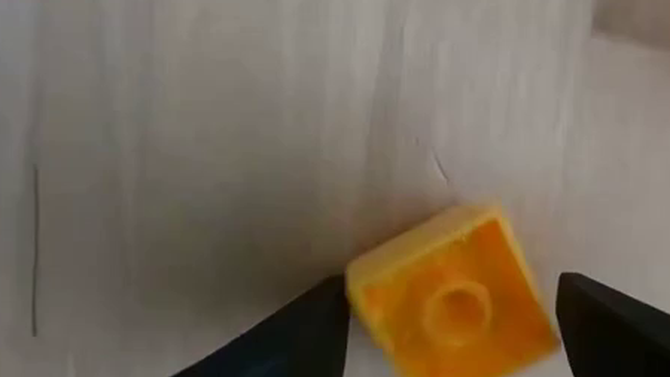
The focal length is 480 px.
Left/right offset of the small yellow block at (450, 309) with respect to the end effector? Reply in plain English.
Something like 2 millimetres left.
